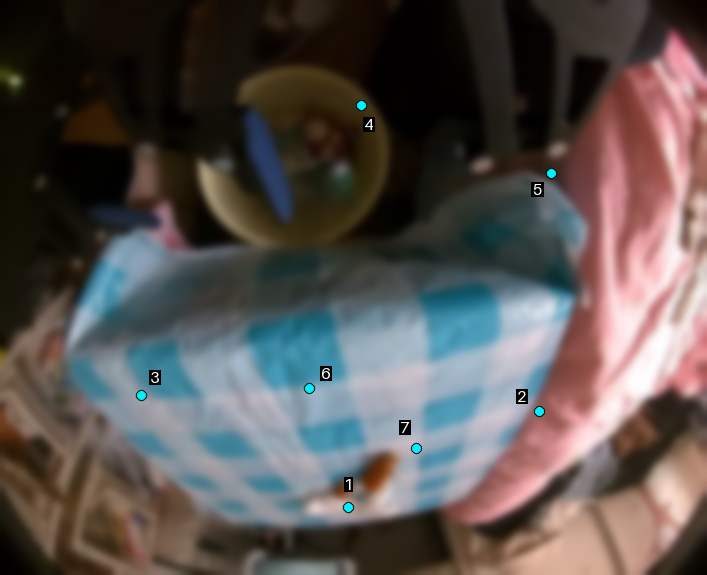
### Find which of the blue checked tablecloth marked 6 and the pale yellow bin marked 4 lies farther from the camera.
The pale yellow bin is more distant.

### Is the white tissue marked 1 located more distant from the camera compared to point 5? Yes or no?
yes

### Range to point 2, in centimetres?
25 centimetres or so.

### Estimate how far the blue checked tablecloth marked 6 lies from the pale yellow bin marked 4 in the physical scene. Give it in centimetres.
About 28 centimetres apart.

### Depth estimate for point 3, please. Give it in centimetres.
About 17 centimetres.

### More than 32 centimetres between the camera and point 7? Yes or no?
no

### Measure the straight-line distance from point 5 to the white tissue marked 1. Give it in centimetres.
About 47 centimetres apart.

